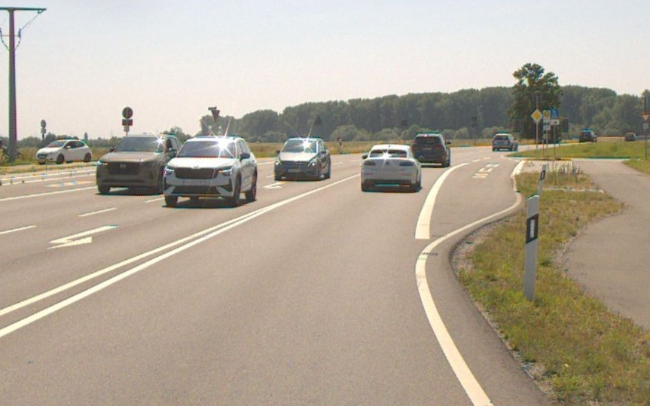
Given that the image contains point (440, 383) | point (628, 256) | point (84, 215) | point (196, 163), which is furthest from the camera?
point (196, 163)

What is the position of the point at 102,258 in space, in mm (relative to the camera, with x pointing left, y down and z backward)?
(3055, 728, -16727)

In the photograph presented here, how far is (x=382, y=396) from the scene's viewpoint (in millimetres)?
7602

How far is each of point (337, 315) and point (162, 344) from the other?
7.03 feet

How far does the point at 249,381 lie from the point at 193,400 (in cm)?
58

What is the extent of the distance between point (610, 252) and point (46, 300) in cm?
1110

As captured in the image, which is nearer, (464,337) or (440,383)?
(440,383)

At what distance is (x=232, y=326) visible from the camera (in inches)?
417

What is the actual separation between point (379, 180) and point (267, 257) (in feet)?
69.9

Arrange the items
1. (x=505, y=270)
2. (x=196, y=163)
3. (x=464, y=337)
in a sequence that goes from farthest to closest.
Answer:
(x=196, y=163), (x=505, y=270), (x=464, y=337)

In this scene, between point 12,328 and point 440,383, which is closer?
point 440,383

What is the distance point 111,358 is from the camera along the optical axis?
9027 millimetres

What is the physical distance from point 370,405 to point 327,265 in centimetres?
863

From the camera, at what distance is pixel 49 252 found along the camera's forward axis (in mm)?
17707

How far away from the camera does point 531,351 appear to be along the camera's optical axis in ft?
31.1

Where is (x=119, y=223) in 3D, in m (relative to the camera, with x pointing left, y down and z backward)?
(4.02, 0.37, -23.81)

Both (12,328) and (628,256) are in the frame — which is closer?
(12,328)

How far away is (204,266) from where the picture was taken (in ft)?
51.9

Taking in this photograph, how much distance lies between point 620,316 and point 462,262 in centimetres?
523

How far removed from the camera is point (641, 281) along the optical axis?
1608cm

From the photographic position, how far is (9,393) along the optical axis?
7.72 m

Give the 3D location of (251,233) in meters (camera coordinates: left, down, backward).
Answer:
(1.28, 0.52, -21.41)

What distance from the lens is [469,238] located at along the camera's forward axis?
21023 millimetres
